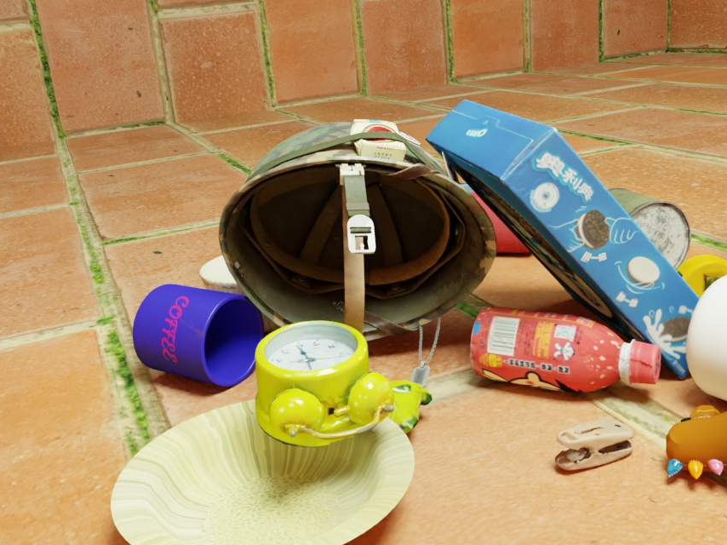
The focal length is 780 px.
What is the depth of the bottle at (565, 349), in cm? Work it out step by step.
Edge pixels: (469, 342), (661, 363)
True span ≈ 15.0 cm
Span in the image = √((661 − 469)² + (363 − 342)²) = 193 px
Distance = focal length × true span / span in the image = 780 × 15.0 / 193 = 60.6 cm
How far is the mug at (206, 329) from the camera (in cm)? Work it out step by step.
Edge pixels: (135, 315), (257, 346)
True span ≈ 11.3 cm
Span in the image = √((257 − 135)² + (346 − 315)²) = 126 px
Distance = focal length × true span / span in the image = 780 × 11.3 / 126 = 70.0 cm
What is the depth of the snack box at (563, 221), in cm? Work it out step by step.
Edge pixels: (445, 114), (688, 369)
True span ≈ 29.8 cm
Span in the image = √((688 − 445)² + (369 − 114)²) = 352 px
Distance = focal length × true span / span in the image = 780 × 29.8 / 352 = 66.0 cm
